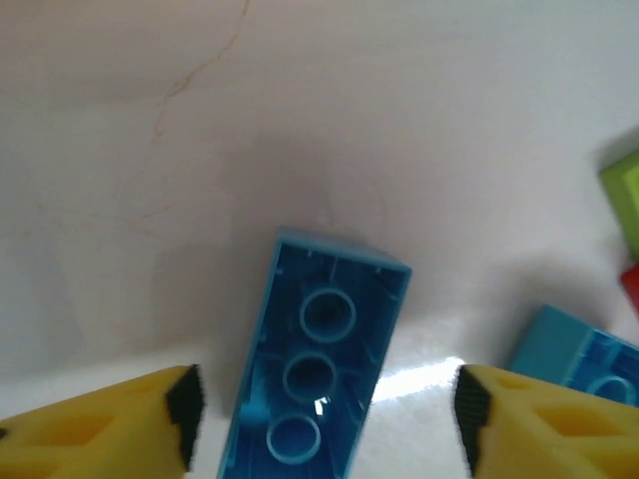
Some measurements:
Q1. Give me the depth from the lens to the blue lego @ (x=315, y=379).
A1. 0.100 metres.

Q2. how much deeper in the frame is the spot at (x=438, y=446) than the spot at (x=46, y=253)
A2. Roughly 0.023 metres farther from the camera.

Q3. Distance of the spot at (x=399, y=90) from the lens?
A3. Looks like 0.105 metres.

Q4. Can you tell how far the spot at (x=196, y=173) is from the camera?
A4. About 0.103 metres from the camera.

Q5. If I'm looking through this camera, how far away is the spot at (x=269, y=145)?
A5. Around 0.104 metres.

